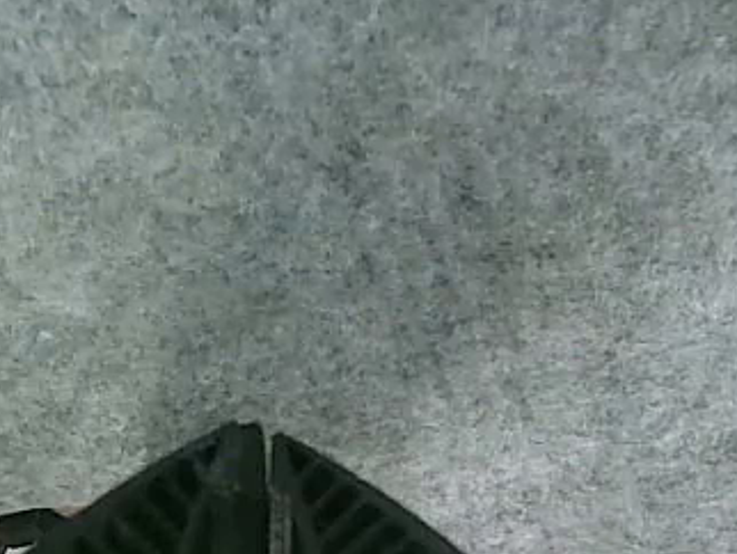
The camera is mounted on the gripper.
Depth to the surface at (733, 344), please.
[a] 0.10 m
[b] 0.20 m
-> b
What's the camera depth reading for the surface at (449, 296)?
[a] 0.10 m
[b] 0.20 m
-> b
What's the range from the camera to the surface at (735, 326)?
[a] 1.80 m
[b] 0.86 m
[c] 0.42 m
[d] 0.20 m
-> d
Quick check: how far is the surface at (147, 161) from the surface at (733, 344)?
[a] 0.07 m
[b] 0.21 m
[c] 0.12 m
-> c
